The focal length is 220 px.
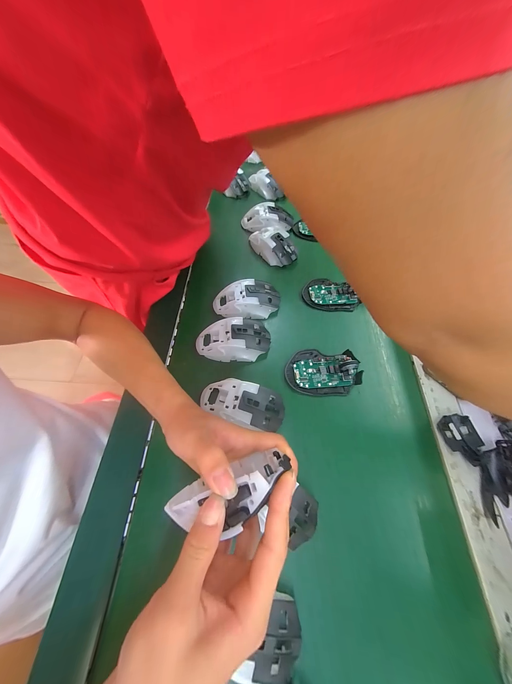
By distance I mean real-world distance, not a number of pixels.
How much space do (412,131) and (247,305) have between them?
30.5 centimetres

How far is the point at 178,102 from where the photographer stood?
0.139 m

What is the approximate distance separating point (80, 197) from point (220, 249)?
32.1 cm

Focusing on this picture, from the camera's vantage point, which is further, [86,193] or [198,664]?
[86,193]

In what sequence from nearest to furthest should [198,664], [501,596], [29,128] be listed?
[198,664] < [29,128] < [501,596]

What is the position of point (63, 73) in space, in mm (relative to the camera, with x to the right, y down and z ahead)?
(-114, -159, 131)

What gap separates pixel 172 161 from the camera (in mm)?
197

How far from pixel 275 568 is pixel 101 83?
32.0 cm

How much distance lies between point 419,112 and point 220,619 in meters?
0.256

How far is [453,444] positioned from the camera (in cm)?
30.9

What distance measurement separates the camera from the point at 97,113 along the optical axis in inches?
5.99

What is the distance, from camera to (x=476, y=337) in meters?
0.123

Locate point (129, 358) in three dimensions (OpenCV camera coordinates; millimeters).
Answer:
(-155, 20, 273)

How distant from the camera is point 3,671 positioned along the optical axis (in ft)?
1.151

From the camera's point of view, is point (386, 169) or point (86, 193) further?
point (86, 193)

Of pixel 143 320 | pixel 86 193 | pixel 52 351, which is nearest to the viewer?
pixel 86 193

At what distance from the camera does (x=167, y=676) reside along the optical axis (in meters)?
0.115

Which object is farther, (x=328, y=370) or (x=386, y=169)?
(x=328, y=370)

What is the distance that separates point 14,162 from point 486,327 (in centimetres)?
36.7

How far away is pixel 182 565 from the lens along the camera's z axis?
139 mm

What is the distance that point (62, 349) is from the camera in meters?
1.067

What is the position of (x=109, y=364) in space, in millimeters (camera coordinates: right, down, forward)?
(-194, 30, 293)

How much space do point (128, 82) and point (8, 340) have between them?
271 millimetres
